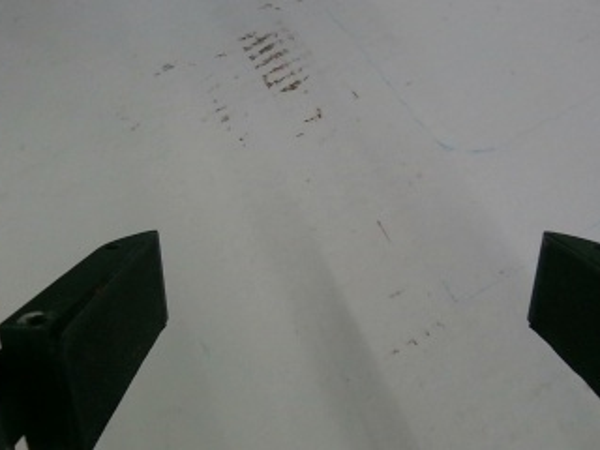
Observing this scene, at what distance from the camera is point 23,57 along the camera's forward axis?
0.34 meters

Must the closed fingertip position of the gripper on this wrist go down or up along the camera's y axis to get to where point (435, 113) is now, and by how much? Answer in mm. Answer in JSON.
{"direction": "up", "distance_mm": 85}

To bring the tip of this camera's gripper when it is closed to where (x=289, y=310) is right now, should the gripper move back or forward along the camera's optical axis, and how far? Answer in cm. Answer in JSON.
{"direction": "forward", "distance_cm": 12.1}

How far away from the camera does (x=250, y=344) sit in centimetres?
22.8

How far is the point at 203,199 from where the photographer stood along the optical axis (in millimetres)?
269

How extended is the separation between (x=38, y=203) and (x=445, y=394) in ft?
0.93

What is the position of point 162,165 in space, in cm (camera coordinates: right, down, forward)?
(-9.5, -4.1, 28.3)

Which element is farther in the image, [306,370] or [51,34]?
[51,34]

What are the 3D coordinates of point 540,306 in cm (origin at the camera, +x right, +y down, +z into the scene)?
(5.7, 1.9, 9.4)

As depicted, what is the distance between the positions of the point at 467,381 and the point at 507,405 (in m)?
0.02

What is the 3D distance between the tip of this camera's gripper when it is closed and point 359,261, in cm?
13.2

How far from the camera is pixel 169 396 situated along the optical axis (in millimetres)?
221

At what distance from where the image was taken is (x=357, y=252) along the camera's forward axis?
0.798 ft

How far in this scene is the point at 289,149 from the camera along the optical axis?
0.912ft

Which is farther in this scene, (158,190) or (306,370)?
(158,190)

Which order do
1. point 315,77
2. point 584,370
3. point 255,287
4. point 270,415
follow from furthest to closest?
point 315,77, point 255,287, point 270,415, point 584,370

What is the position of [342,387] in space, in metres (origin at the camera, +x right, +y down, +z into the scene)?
(0.022, 0.086, 0.214)

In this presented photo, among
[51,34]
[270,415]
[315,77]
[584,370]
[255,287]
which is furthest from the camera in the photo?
[51,34]

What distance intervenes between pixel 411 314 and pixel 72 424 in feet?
0.62

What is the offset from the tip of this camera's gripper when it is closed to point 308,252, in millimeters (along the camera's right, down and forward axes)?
(-6, 8, 134)

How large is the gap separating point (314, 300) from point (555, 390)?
0.13 m

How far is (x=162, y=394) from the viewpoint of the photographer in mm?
222

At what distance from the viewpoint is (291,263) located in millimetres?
245

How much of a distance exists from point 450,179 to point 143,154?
0.21m

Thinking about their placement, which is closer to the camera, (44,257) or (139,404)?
(139,404)

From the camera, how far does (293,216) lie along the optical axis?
0.26 m

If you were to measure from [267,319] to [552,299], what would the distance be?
166 mm
